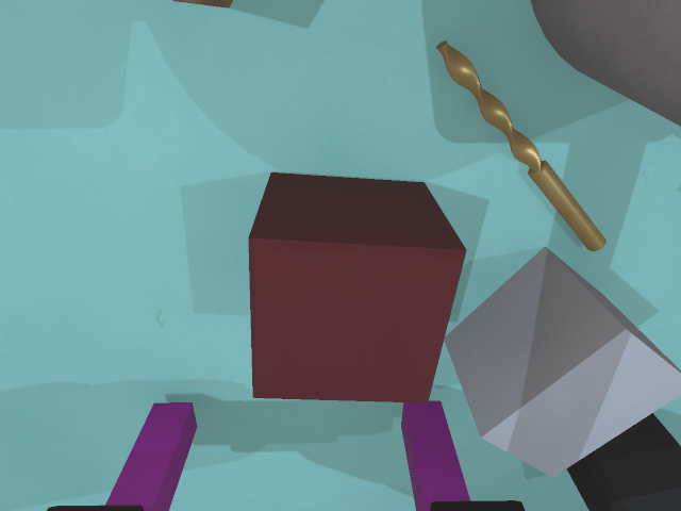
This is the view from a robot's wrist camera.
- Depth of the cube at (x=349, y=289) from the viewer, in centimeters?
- 7.5 centimeters
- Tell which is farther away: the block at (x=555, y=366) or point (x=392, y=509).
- point (x=392, y=509)
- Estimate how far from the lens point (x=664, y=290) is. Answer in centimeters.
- 12.3 centimeters
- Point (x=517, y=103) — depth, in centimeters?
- 9.6 centimeters
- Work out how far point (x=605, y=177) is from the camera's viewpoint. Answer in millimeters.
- 106 millimeters
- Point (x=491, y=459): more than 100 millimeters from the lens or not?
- yes
